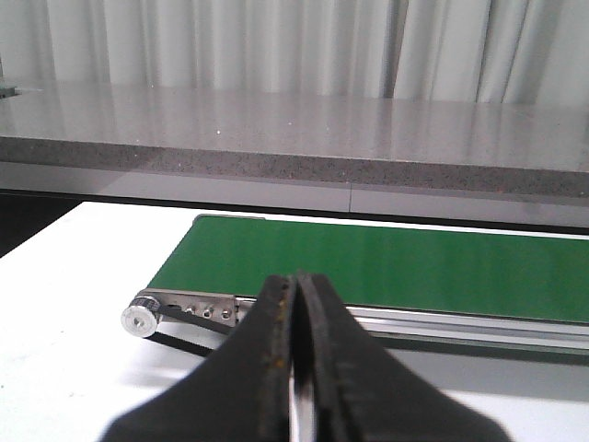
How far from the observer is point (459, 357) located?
1.319 feet

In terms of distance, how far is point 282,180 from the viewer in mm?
674

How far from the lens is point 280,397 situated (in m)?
0.066

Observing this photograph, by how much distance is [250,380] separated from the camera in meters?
0.068

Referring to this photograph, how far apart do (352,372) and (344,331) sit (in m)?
0.016

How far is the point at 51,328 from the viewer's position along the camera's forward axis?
0.421 m

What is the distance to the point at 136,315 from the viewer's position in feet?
1.107

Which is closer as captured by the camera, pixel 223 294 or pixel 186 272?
pixel 223 294

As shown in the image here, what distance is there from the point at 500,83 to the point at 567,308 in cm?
95.6

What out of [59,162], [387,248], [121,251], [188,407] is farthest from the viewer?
[59,162]

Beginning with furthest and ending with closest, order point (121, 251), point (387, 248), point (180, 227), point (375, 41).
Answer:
point (375, 41) > point (180, 227) > point (121, 251) > point (387, 248)

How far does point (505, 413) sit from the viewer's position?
0.346 metres

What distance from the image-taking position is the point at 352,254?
428 millimetres

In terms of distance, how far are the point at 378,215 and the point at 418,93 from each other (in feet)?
2.104

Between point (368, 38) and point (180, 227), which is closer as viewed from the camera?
point (180, 227)

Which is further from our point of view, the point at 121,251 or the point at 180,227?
the point at 180,227

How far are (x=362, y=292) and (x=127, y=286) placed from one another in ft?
0.872

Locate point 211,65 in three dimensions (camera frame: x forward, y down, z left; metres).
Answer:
(1.251, -0.372, 0.233)

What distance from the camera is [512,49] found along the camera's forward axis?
113.6cm

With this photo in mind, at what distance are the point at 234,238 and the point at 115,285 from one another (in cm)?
14.8

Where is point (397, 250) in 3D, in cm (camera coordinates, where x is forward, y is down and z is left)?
(43.8, 4.8, -9.9)

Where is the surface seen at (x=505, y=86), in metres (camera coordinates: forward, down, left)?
(1.174, -0.296, -0.543)
